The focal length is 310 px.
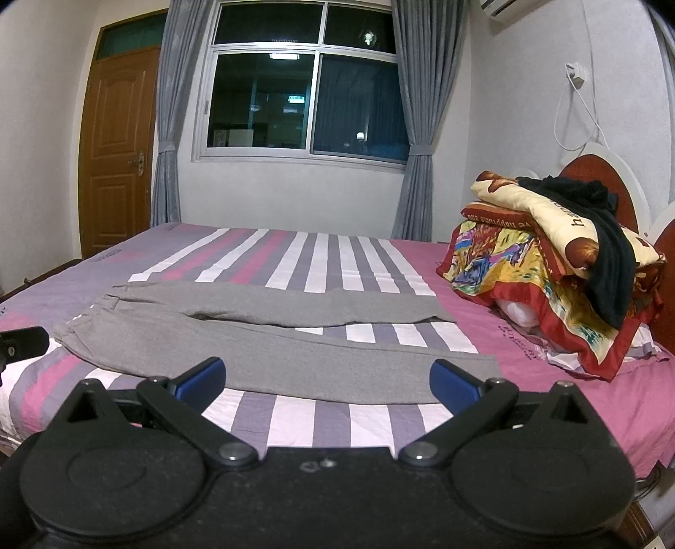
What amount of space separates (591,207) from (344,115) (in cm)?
188.9

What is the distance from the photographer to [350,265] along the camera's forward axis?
1063 mm

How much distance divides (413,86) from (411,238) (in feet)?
3.71

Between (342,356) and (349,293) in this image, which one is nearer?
(342,356)

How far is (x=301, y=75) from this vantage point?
1.92m

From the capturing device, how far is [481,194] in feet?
3.11

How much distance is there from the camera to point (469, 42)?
1748 mm

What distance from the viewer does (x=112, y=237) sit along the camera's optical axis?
211.6cm

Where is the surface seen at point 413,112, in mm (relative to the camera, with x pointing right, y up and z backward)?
(566, 1228, -1924)

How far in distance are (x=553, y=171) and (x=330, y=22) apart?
191.5 centimetres

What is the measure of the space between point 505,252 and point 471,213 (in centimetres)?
30.7

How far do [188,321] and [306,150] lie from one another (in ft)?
6.14

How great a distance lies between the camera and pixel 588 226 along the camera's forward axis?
556 mm

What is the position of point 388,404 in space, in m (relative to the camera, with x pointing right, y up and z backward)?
(0.078, -0.167, -0.418)

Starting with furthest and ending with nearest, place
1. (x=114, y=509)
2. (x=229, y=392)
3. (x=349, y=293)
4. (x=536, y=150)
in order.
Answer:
(x=536, y=150), (x=349, y=293), (x=229, y=392), (x=114, y=509)

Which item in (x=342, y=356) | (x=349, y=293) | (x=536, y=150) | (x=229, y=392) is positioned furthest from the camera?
(x=536, y=150)

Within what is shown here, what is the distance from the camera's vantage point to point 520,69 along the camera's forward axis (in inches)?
49.12

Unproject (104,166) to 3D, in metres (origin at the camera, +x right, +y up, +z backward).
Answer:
(-1.852, 0.979, -1.906)

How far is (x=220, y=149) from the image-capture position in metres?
2.05

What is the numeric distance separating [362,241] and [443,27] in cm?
189.9

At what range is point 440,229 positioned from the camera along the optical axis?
2295 mm

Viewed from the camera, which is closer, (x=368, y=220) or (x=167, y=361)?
(x=167, y=361)

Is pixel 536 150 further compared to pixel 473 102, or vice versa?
pixel 473 102
